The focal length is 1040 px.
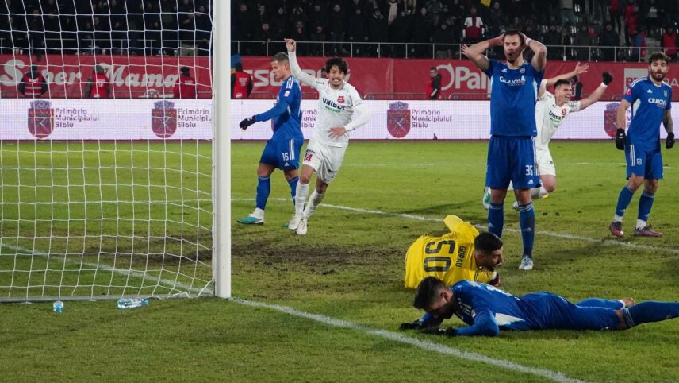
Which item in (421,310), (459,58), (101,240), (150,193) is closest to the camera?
(421,310)

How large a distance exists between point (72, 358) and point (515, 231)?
7.44 metres

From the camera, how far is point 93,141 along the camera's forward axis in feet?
83.8

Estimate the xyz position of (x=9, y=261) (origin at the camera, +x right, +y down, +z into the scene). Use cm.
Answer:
(-312, 67, 976)

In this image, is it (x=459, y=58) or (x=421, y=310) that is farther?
(x=459, y=58)

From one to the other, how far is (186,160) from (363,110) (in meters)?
9.61

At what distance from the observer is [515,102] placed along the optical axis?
9520 millimetres

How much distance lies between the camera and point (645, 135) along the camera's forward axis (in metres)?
12.6

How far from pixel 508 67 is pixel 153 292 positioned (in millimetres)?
3811

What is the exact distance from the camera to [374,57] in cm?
3110

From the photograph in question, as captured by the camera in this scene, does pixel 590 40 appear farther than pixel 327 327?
Yes

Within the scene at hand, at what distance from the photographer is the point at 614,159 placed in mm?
24769

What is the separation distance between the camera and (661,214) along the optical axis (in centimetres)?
1459

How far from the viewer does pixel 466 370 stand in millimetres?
5914

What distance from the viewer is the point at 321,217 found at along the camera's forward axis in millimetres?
13771

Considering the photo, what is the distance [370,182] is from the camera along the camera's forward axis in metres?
18.4

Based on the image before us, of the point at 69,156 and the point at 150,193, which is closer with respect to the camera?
the point at 150,193

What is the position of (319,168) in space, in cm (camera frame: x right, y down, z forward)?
(-24, -28, 1238)

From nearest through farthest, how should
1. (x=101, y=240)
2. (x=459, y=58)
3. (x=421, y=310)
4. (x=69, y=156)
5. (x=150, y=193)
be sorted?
1. (x=421, y=310)
2. (x=101, y=240)
3. (x=150, y=193)
4. (x=69, y=156)
5. (x=459, y=58)

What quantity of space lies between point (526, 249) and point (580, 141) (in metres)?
22.1

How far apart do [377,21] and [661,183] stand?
1404 cm

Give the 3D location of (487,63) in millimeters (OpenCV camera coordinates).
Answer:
(1300, -1121, 9238)

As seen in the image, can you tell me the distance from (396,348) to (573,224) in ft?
24.3
